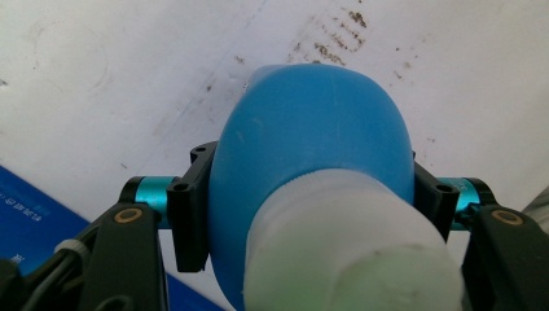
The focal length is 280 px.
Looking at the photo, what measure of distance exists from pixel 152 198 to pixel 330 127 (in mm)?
58

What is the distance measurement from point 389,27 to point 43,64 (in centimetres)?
25.9

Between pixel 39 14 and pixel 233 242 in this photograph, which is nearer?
pixel 233 242

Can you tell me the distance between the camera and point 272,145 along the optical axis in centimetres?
8.0

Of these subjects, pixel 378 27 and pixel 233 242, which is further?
pixel 378 27

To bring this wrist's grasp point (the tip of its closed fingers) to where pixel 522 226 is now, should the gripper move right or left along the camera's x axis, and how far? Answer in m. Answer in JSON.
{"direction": "right", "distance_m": 0.052}

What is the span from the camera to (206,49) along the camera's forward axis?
0.210 metres

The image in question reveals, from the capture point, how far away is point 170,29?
204mm

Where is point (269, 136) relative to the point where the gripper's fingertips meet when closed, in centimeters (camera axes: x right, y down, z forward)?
(-1.1, -0.7, -3.0)

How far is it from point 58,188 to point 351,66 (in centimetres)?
25.5

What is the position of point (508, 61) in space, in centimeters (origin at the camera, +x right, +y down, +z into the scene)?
(19.1, -7.7, 22.8)

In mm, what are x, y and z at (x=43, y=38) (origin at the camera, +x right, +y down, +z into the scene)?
(-165, -84, 200)

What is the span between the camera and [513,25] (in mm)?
222

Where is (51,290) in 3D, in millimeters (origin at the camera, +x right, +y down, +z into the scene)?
(-49, 29, 61)

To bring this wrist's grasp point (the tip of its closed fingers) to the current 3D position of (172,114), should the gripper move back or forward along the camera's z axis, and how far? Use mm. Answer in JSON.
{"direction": "forward", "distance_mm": 108}

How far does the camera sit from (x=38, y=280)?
0.061 m

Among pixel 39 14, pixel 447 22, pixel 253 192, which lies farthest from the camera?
pixel 447 22

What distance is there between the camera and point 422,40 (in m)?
0.219

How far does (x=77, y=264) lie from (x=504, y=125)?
307 mm

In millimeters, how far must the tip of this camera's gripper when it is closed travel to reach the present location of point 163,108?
148

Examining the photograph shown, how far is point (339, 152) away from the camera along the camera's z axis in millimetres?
79

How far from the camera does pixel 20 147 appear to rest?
0.217m

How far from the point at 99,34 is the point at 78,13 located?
0.059 ft

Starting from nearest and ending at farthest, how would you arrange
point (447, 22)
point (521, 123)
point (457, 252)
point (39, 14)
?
1. point (39, 14)
2. point (447, 22)
3. point (521, 123)
4. point (457, 252)

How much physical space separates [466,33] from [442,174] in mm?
117

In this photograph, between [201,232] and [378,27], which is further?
[378,27]

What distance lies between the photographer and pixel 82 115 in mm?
215
